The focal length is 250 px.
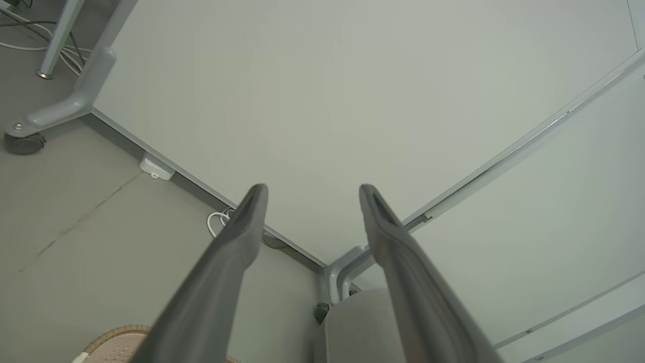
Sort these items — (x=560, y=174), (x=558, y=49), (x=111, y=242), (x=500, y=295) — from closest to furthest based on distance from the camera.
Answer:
(x=111, y=242), (x=558, y=49), (x=560, y=174), (x=500, y=295)

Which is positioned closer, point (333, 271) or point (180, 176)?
point (180, 176)

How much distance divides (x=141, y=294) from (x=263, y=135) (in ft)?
1.549

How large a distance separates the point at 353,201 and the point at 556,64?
68.8 cm

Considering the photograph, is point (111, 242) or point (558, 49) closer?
point (111, 242)

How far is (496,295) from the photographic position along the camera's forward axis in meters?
1.133

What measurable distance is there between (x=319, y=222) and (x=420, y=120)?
0.469m

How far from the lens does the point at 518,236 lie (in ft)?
3.107

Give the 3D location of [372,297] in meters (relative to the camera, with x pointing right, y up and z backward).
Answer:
(0.137, -0.342, -0.675)

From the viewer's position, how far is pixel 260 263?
835 mm

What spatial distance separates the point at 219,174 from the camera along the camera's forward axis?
0.756 m

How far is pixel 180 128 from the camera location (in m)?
0.680

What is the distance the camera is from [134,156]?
73.6 cm

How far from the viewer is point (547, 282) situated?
110.1cm

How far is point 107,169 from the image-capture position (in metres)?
0.643

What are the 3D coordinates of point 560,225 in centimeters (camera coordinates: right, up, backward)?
(92.9, -20.2, -92.5)

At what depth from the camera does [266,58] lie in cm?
60.5

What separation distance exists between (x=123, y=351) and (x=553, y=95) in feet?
3.741

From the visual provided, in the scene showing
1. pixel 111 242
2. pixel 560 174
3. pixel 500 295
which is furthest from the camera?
pixel 500 295

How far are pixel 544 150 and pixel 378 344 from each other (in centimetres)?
77.6

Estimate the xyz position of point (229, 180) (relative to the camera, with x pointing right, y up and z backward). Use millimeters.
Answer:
(-294, -20, -769)

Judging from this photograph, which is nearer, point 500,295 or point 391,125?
point 391,125

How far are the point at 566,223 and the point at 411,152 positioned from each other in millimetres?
745
